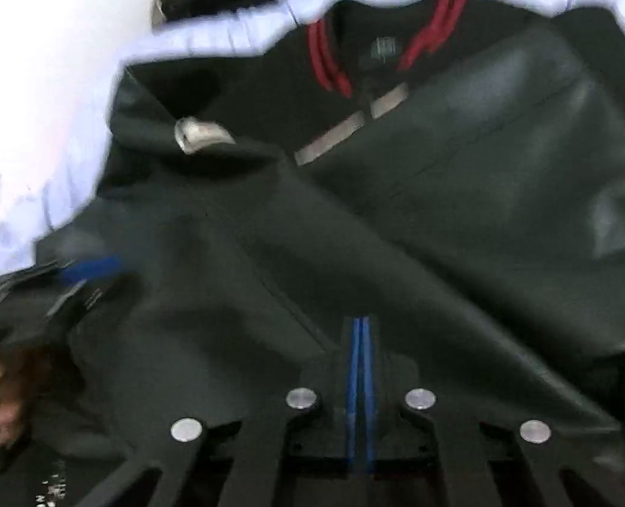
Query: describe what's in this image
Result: A black, leather-looking jacket with red stripes on its collar lies on a pale striped cloth, with a black gripper with blue strips in the foreground.
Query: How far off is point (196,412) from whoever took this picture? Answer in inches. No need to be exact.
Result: Relative to the camera, point (196,412) sits at a depth of 6 inches.
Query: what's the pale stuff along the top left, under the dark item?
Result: light bluish striped fabric
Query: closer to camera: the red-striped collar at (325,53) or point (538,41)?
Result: From the camera's viewpoint, the closer of the red-striped collar at (325,53) and point (538,41) is point (538,41).
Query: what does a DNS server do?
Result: translates domain names to IP addresses
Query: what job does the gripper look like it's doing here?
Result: It looks like it's handling or folding a garment that's laid out flat.
